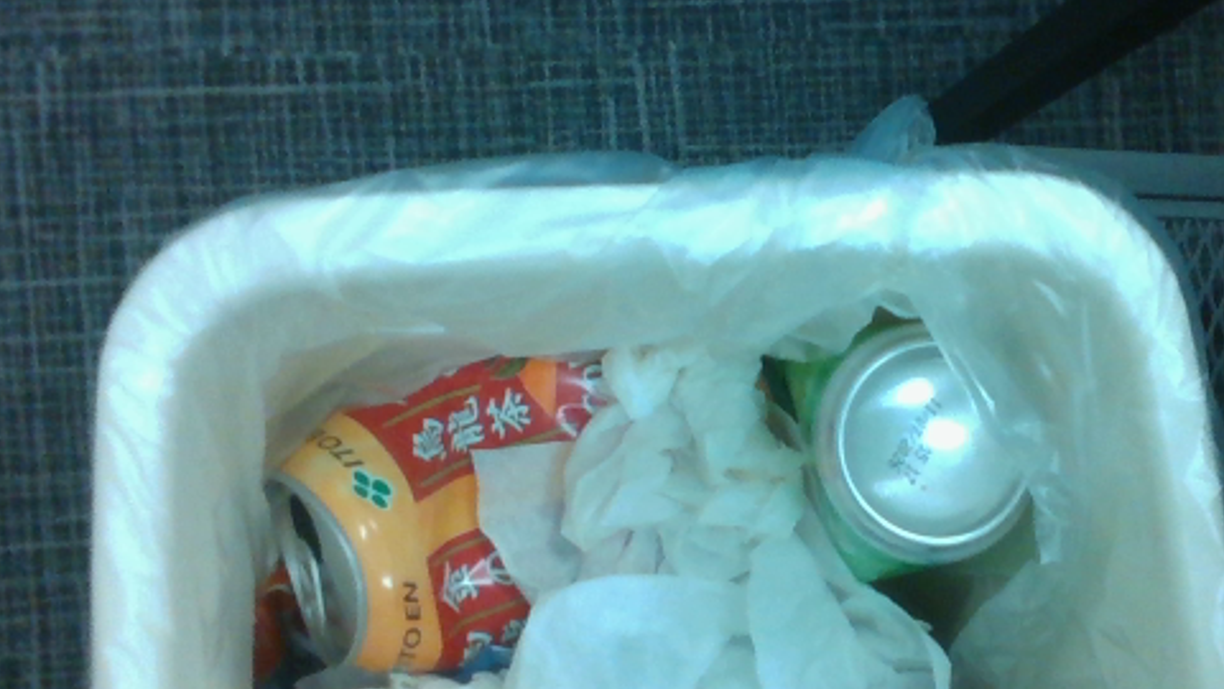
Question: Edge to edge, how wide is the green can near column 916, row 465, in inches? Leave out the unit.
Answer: 1.9

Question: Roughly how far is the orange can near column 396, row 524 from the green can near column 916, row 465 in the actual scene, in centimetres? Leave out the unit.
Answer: 14.4

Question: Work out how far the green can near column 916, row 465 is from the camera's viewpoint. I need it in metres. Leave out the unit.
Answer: 0.396

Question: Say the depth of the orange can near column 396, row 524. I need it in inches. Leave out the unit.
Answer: 16.8

